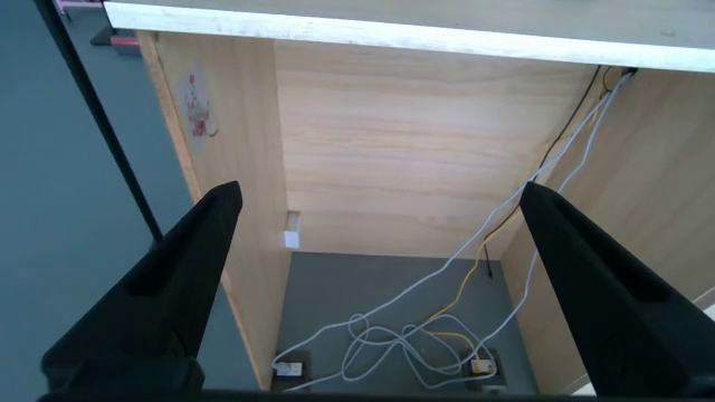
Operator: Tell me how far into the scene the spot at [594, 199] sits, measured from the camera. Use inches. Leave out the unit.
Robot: 32.6
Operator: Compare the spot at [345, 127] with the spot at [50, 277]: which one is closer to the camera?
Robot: spot at [345, 127]
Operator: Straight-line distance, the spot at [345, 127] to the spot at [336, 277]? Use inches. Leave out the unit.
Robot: 19.5
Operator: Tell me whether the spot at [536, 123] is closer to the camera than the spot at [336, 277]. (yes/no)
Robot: yes
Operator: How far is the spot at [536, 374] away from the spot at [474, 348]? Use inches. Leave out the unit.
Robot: 6.7
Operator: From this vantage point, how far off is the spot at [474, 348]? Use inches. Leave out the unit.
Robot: 41.7
